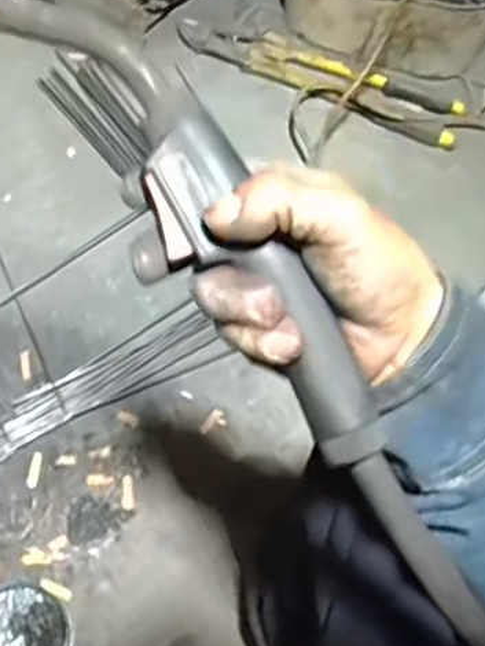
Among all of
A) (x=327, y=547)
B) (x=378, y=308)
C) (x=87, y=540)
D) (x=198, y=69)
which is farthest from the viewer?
(x=198, y=69)

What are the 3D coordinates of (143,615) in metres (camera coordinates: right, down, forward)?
(-0.103, 0.303, 0.795)

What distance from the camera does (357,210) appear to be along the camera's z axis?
0.29 meters

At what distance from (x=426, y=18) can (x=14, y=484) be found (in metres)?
0.78

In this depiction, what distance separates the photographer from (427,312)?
0.31m

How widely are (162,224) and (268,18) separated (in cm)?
94.6

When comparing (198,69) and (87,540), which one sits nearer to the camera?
(87,540)

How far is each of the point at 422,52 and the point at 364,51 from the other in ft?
0.26

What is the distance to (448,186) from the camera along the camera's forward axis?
1115mm

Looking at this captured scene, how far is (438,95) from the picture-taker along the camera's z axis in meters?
1.15

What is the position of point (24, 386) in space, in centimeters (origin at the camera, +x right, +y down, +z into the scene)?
(-25.4, 7.4, 87.5)

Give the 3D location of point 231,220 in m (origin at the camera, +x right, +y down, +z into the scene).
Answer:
(-0.004, -0.038, 0.285)

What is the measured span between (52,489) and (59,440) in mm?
56

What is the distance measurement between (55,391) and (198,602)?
27.9 cm

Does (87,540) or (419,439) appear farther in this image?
(87,540)

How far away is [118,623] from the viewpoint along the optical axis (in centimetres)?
78.8

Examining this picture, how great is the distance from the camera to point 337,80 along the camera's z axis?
3.626 feet

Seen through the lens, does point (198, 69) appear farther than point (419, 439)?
Yes

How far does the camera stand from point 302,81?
43.49 inches

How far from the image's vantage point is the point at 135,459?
0.86 m

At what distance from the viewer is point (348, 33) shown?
3.599ft

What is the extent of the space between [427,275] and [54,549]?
0.61 metres

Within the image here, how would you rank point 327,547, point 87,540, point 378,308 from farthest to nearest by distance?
point 87,540
point 327,547
point 378,308
